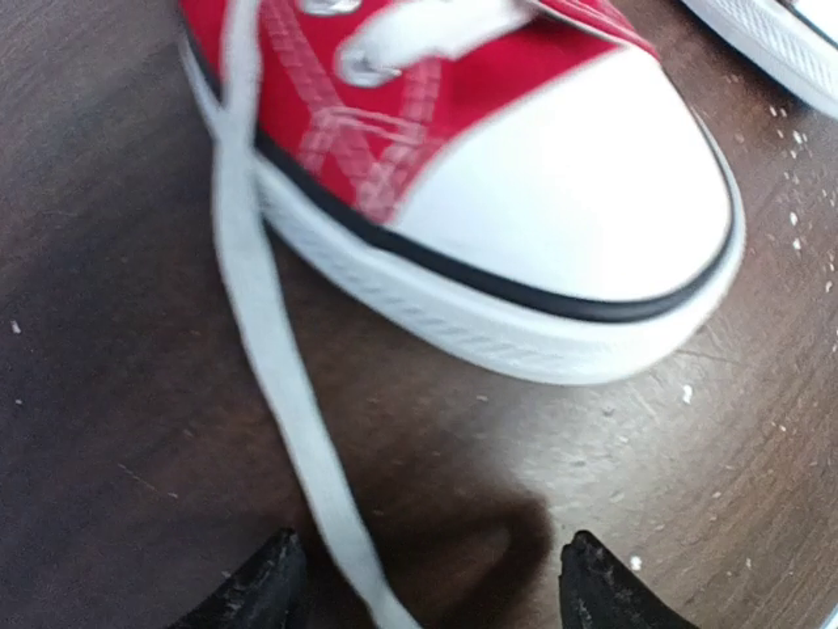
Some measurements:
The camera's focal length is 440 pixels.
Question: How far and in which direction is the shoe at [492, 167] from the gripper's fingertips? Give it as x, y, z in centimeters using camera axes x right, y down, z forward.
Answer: (0.8, -7.7, -3.1)

